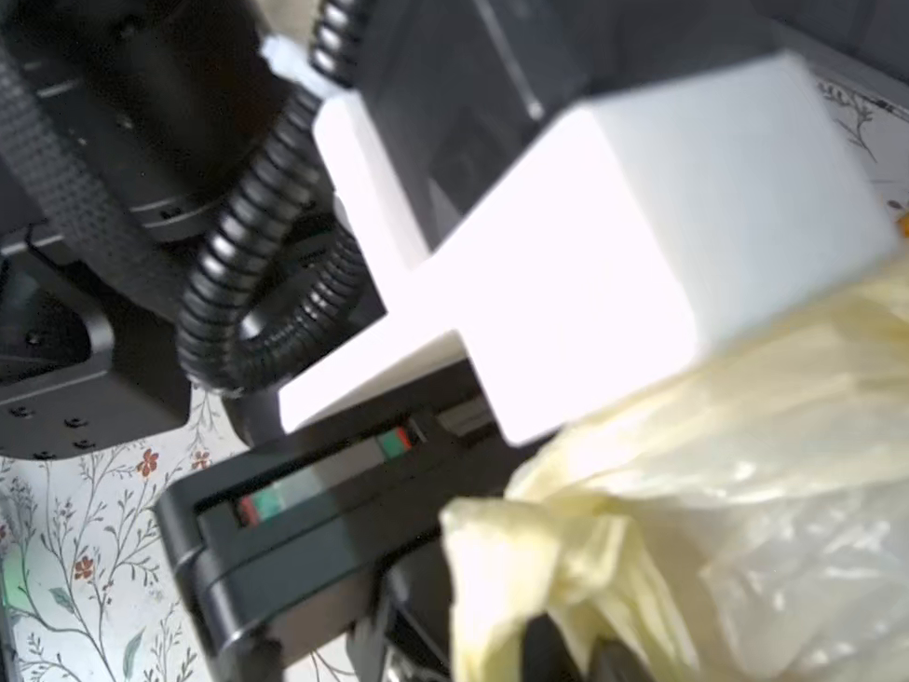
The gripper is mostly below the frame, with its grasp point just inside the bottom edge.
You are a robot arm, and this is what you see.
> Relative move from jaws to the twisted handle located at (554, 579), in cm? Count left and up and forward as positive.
(-1.6, +2.3, -0.4)
